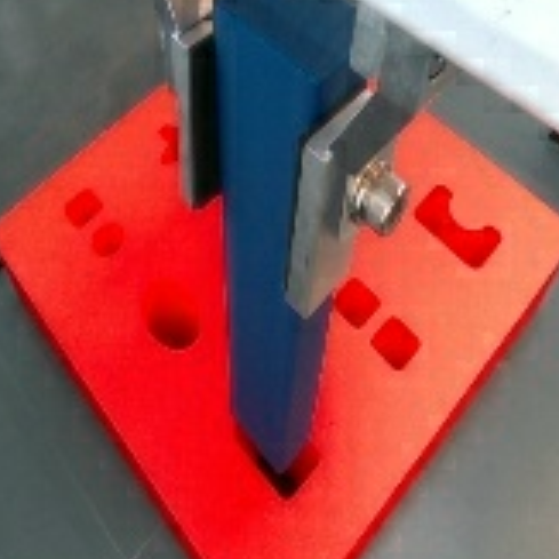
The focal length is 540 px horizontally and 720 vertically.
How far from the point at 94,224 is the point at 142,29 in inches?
5.84

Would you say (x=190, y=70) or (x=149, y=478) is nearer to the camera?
(x=190, y=70)

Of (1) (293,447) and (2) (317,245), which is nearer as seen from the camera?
(2) (317,245)

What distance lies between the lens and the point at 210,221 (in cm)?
29.8

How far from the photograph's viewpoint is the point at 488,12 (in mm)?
72

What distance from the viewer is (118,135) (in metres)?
0.33

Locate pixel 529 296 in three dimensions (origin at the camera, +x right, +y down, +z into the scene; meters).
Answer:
(0.124, 0.007, 0.280)

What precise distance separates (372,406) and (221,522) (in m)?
0.08

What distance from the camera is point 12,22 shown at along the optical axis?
1.118 ft

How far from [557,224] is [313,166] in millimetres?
233

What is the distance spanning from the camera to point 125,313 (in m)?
0.27

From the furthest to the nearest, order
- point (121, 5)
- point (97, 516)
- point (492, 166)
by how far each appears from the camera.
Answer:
1. point (121, 5)
2. point (492, 166)
3. point (97, 516)

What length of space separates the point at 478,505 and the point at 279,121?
0.21 metres

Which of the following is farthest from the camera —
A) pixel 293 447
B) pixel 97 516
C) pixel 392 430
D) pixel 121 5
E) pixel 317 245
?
pixel 121 5

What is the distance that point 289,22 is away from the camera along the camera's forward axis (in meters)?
0.13

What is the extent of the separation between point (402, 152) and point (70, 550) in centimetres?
24.7

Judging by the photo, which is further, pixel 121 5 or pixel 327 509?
pixel 121 5

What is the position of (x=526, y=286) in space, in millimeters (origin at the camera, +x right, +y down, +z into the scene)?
(123, 3, 282)

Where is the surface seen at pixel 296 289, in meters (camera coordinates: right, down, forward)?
(0.004, 0.002, 0.139)

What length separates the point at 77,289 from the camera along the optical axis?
274mm

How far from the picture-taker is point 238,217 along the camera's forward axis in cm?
16.3

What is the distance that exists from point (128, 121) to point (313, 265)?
0.23 metres

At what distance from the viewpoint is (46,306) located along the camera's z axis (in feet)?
0.88
